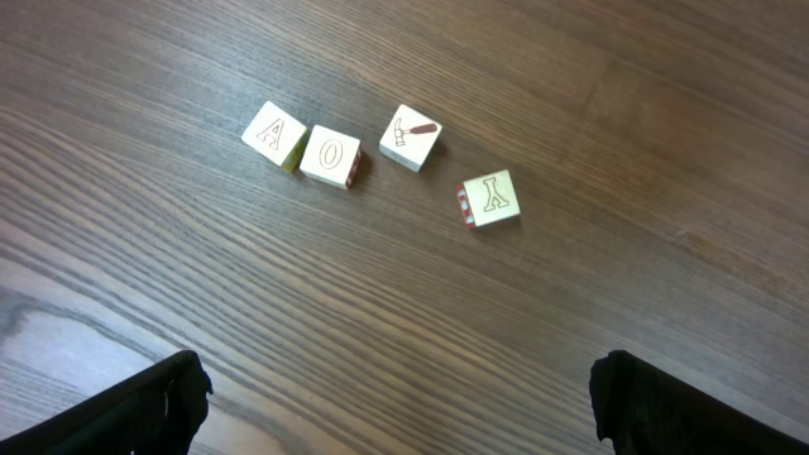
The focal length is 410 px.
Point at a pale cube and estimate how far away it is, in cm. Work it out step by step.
Pixel: (413, 130)
Endpoints: (389, 126), (430, 149)
Span in pixels = sqrt((430 - 389)^2 + (149 - 126)^2) = 47 px
Physical span: about 2.9 cm
Depth = focal length * physical span / span in pixels = 410 * 2.9 / 47 = 25.3 cm
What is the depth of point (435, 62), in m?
0.291
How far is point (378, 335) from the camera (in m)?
0.285
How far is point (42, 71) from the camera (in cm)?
27.6
